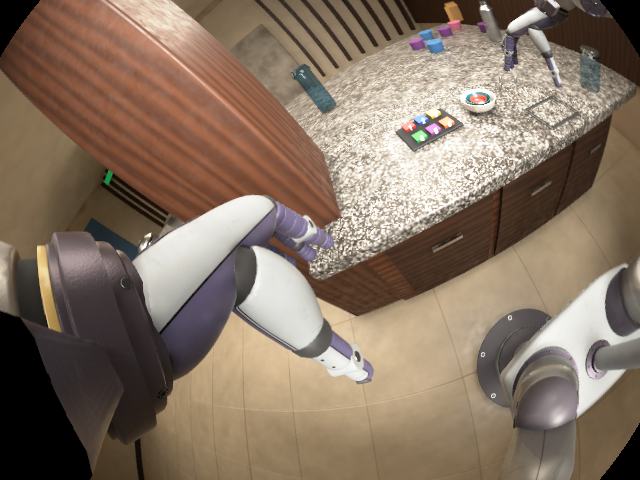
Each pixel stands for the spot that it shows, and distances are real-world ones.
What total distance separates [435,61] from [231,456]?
352.2cm

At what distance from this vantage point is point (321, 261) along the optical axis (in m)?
0.660

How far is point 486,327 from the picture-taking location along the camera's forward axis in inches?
36.33

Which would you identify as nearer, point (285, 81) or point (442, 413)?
point (442, 413)

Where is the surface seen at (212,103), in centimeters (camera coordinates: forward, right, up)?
(38.0, -23.4, 29.7)

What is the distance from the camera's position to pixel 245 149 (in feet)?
1.589

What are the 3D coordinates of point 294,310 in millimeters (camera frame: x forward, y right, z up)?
(86, -10, -28)

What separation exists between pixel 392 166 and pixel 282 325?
0.702 m

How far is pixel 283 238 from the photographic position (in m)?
0.201

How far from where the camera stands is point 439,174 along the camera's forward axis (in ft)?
1.813

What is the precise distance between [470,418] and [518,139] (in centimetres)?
129.1

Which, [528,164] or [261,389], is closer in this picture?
[528,164]

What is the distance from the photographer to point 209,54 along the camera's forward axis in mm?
411

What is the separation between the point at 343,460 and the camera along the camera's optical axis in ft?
3.012

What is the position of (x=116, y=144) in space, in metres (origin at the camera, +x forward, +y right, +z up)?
(0.374, -0.541, 0.254)

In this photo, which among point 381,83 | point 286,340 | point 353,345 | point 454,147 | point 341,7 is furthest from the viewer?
point 341,7

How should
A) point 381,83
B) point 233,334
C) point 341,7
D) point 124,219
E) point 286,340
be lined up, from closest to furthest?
point 286,340 < point 381,83 < point 233,334 < point 341,7 < point 124,219

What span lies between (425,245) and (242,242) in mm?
853

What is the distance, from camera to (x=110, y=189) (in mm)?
4311

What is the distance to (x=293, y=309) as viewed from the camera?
0.086m

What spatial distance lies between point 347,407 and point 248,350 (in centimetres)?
114.0

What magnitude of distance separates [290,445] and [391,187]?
182.6cm

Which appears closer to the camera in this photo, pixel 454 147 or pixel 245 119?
pixel 245 119
